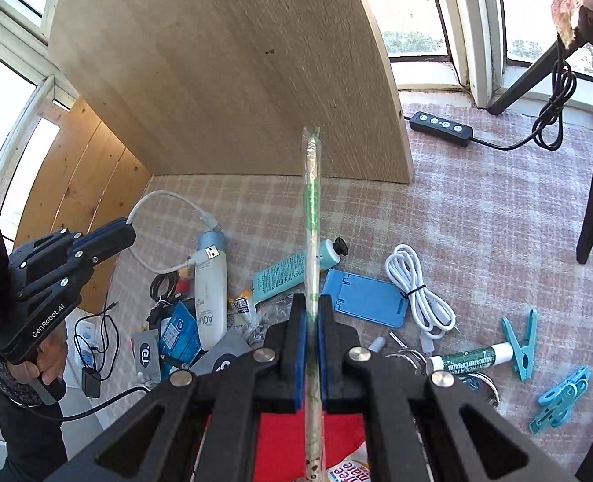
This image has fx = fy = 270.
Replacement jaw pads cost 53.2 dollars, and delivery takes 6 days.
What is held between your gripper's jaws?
A long, thin stick-like item in clear wrapping
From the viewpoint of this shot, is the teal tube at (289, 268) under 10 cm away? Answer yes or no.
no
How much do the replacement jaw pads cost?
53.2 dollars
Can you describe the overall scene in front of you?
I see a checked cloth surface near windows, scattered with small items such as a teal tube, a coiled white cable, a marker and clips. A large wooden board stands at the back, and a person's hand holds a black gripper device on the left. My own gripper is in the foreground, holding a long, thin wrapped item.
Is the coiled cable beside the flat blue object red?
No, that coiled cable is white.
